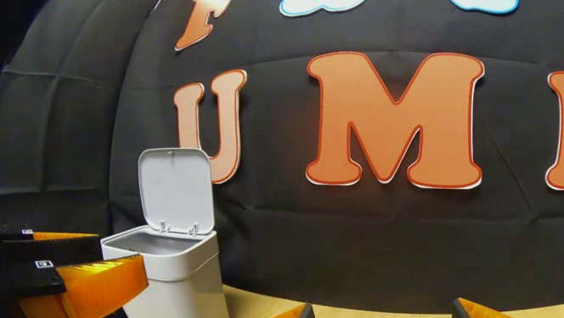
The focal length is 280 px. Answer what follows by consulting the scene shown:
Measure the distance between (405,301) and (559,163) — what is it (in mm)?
534

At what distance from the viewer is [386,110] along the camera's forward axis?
0.526m

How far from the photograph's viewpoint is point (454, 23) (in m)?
0.455

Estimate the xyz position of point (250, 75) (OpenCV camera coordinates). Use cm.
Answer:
(-9.7, -24.8, 69.8)

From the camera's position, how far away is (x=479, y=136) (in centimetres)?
44.2

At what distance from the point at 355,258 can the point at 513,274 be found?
39.7 centimetres

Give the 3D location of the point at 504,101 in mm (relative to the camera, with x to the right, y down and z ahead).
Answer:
(435, -152, 411)

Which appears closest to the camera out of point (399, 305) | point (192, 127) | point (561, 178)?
point (561, 178)

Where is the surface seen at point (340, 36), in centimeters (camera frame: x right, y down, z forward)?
(11.3, -33.3, 58.3)

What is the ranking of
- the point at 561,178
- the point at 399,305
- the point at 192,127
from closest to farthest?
1. the point at 561,178
2. the point at 399,305
3. the point at 192,127

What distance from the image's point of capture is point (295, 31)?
641 mm

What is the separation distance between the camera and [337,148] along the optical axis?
58.4cm

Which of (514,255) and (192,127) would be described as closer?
(514,255)

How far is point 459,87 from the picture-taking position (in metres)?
0.451

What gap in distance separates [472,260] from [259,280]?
0.586 metres

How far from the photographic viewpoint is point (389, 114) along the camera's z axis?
524mm

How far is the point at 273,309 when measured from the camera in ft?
2.191

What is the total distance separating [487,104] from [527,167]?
0.585 feet

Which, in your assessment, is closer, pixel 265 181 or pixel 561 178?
pixel 561 178

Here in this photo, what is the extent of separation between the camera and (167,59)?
0.872 metres

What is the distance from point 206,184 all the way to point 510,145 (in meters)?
0.656

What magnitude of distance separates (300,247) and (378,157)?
32.2 centimetres
